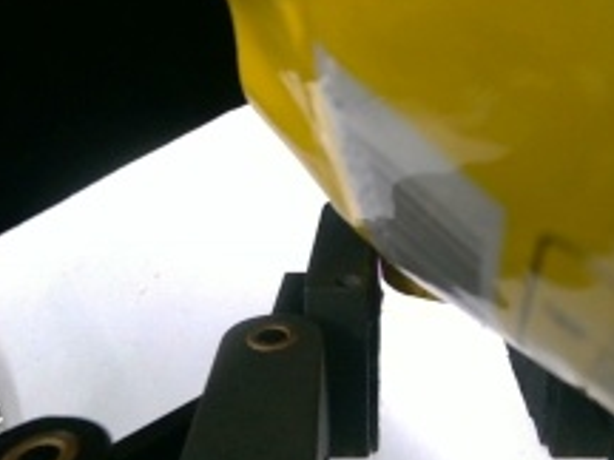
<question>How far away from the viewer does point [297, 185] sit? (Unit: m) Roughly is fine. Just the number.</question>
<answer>0.34</answer>
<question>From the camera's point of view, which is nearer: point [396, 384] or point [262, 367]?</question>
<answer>point [262, 367]</answer>
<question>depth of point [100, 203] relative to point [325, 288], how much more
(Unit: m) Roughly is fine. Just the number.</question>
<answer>0.30</answer>
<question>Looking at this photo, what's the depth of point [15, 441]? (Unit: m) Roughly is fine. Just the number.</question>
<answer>0.07</answer>
